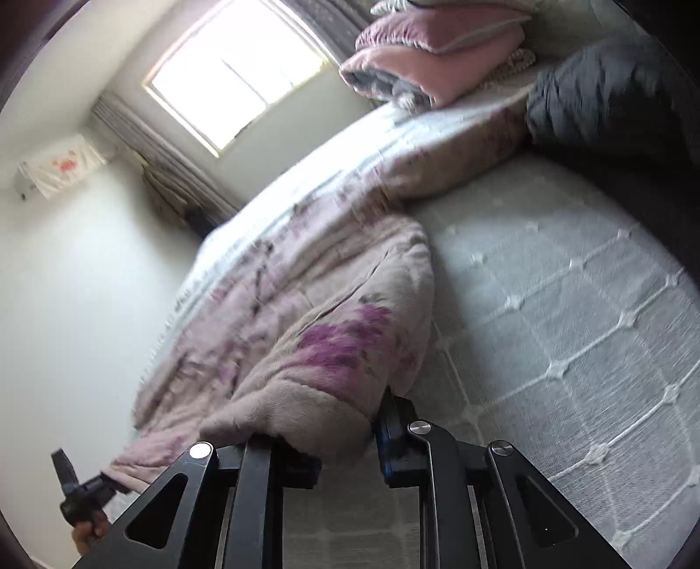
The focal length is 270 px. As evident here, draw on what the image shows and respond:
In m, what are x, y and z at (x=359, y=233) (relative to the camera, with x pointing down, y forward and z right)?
(-0.097, 0.351, 0.011)

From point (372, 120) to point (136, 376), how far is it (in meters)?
2.056

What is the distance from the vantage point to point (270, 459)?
0.219 ft

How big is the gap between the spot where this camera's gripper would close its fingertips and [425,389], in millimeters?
110

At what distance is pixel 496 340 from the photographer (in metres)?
0.200

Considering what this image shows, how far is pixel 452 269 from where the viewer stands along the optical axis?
0.901 feet

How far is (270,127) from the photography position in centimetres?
202.8

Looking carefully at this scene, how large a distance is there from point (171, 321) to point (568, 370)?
1.346m

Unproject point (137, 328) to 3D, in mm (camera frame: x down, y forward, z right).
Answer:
(153, 1484, -1539)

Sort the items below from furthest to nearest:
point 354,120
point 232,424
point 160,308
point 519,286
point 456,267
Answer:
point 354,120 → point 160,308 → point 456,267 → point 519,286 → point 232,424

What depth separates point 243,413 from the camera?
3.26 inches

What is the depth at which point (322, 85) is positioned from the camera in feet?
5.963

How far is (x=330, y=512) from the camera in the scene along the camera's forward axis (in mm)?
178

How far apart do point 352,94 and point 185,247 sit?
2164 mm

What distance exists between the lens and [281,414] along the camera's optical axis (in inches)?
3.10

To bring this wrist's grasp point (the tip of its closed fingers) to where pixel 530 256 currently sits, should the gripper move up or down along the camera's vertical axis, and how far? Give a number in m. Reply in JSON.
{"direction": "up", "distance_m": 0.086}

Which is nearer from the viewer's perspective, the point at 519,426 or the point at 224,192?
the point at 519,426

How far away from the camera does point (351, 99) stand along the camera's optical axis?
1932 mm

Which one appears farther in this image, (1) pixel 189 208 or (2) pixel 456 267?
(1) pixel 189 208

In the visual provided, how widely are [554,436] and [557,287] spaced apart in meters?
0.125

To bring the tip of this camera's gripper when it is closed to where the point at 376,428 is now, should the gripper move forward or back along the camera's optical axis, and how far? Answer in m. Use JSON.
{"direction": "back", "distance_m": 0.042}

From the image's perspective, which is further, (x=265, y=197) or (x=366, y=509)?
(x=265, y=197)

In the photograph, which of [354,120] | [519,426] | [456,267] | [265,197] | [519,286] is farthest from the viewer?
[354,120]

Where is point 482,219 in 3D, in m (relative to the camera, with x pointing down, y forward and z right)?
(-0.105, 0.285, 0.157)

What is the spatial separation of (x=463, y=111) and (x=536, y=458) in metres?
0.750

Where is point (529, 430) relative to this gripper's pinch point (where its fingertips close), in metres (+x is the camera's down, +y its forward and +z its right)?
(0.048, 0.013, 0.122)

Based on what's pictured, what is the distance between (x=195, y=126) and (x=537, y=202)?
2.970m
